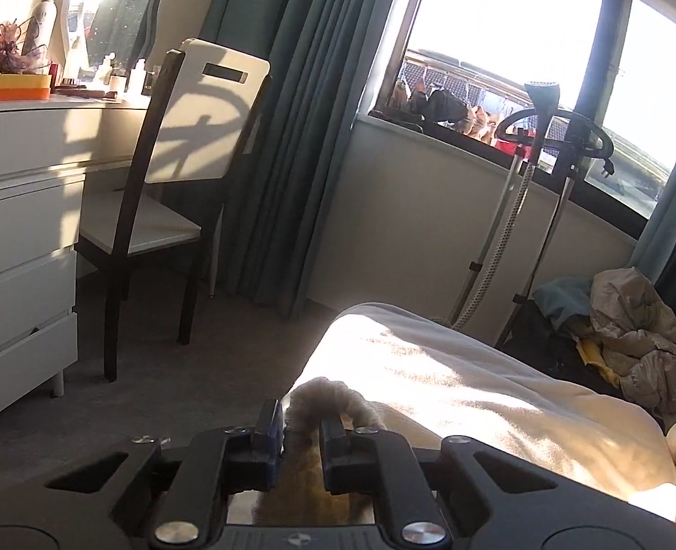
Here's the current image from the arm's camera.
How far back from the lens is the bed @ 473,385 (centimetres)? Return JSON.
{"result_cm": 35.4}
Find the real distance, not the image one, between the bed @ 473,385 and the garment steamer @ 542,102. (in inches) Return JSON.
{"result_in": 39.2}
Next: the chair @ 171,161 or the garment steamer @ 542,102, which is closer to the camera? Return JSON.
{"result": "chair"}
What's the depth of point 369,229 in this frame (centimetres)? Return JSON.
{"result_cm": 157.3}
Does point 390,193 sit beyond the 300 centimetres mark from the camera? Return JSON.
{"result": false}
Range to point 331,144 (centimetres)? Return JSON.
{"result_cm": 143.5}
